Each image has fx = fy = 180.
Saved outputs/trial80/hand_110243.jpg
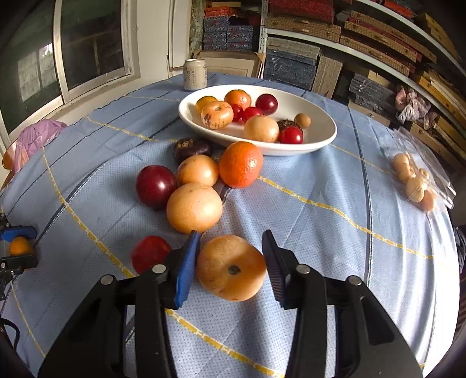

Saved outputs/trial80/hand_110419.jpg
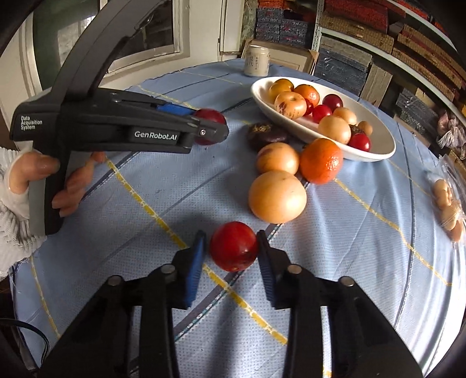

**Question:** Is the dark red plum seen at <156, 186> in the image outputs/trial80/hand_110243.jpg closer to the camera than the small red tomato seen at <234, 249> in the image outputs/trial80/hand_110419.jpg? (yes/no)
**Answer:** No

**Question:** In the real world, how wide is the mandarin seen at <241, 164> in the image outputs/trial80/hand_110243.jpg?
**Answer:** 40 millimetres

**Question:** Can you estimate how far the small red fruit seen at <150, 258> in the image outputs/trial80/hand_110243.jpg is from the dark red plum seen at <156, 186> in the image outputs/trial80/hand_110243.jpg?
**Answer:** 63 millimetres

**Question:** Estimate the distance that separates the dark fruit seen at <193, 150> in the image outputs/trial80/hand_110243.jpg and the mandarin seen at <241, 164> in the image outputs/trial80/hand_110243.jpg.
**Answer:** 70 millimetres

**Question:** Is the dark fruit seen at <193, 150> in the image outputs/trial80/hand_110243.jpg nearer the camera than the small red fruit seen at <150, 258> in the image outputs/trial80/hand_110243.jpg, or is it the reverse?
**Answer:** The small red fruit

